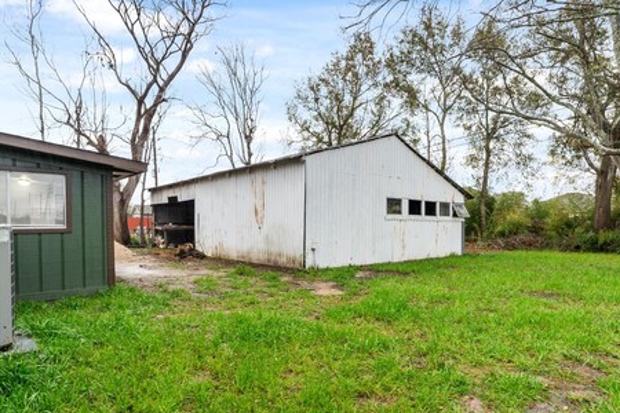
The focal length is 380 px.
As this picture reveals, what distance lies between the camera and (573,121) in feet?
42.8

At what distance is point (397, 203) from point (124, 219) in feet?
42.0

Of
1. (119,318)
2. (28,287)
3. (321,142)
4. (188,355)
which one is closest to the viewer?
(188,355)

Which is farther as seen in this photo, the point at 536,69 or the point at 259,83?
the point at 259,83

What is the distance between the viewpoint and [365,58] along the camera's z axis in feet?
63.1

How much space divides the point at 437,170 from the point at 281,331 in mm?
9620

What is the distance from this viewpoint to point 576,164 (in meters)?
16.2

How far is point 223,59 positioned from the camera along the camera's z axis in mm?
22091

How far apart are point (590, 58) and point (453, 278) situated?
27.4ft

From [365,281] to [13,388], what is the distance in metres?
5.68

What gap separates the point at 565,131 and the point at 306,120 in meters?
13.2

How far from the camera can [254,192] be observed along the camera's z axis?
10.5 meters

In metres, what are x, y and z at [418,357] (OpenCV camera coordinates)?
(0.94, 1.31, 3.12)

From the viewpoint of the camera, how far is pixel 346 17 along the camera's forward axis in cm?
616

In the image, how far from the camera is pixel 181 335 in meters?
3.71

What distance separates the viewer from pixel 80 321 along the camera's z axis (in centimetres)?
413

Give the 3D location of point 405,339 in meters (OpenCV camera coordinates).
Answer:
(0.95, 1.32, 3.58)

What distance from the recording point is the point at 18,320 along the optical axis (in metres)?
4.01

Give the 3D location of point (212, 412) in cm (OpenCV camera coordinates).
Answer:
(-58, 125, 221)

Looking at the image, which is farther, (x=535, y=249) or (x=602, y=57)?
(x=535, y=249)

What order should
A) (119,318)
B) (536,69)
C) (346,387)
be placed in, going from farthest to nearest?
(536,69)
(119,318)
(346,387)

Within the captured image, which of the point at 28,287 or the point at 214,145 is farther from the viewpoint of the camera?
the point at 214,145

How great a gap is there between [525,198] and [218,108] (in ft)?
56.9
